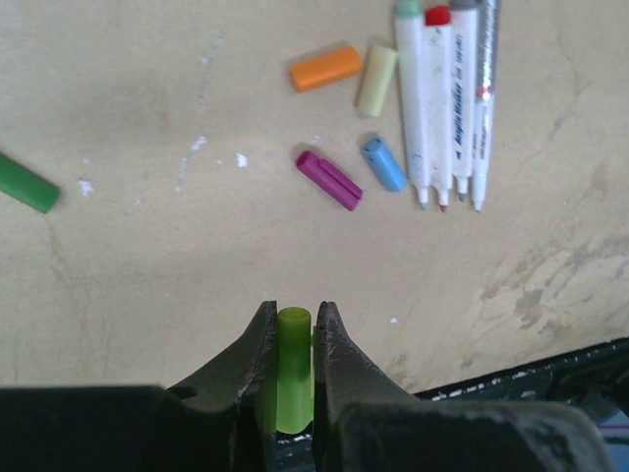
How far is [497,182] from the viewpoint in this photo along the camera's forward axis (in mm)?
260

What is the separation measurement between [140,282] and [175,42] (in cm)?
12.3

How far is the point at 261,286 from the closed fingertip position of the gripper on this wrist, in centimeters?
10.8

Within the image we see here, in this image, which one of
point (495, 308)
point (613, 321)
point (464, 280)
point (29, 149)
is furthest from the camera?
point (613, 321)

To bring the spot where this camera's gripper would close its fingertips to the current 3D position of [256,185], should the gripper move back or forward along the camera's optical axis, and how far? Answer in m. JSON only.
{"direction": "forward", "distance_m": 0.068}

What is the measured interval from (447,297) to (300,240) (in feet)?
0.43

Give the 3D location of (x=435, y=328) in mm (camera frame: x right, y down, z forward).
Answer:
(94, 72, 324)

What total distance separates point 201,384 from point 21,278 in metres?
0.18

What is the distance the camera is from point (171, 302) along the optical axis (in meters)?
0.24

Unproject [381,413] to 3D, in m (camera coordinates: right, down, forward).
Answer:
(0.005, 0.014, 0.033)

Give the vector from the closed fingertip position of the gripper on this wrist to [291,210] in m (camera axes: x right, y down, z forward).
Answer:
(-0.009, -0.039, 0.082)

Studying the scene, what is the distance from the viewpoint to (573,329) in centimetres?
38.4

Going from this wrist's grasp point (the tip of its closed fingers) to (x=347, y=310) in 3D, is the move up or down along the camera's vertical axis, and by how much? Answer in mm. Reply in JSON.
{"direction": "down", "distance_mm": 24}

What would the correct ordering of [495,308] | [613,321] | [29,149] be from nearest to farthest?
[29,149], [495,308], [613,321]

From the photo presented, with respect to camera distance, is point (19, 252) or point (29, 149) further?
point (19, 252)

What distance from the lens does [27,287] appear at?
212mm

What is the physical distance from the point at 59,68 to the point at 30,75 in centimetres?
1.1

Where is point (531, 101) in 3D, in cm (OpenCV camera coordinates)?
(12.3, -7.6, 23.5)

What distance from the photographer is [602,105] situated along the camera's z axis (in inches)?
9.86

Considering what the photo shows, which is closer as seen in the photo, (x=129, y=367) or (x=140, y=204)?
(x=140, y=204)

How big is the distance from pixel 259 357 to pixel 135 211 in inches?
5.54

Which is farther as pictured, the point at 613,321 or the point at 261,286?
the point at 613,321

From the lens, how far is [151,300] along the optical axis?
0.775 feet

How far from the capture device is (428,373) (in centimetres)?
35.4

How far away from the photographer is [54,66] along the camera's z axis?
6.52 inches

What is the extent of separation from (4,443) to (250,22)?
178 mm

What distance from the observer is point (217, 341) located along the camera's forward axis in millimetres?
267
